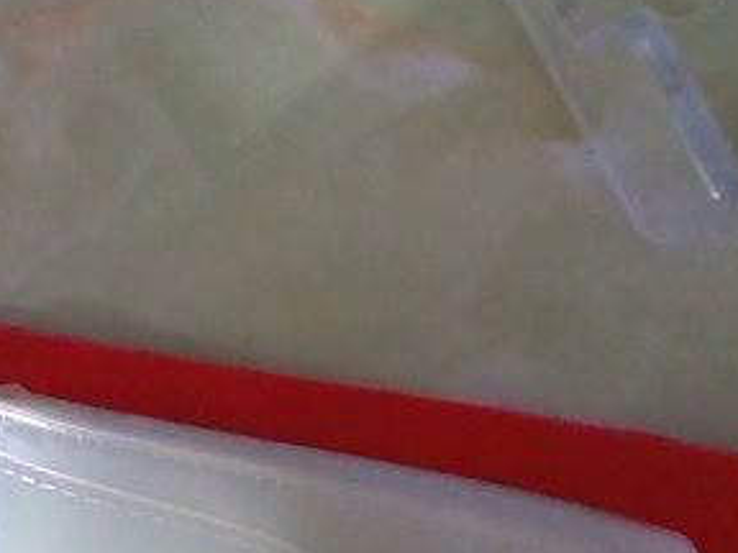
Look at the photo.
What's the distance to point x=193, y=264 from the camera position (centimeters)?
I'd estimate 9.9 cm.
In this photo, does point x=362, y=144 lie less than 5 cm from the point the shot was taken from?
No.
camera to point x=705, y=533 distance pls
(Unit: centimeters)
Close to 8.4 cm.
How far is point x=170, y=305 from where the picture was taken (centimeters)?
It's roughly 10.0 cm from the lens.
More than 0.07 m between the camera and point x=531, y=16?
Yes.
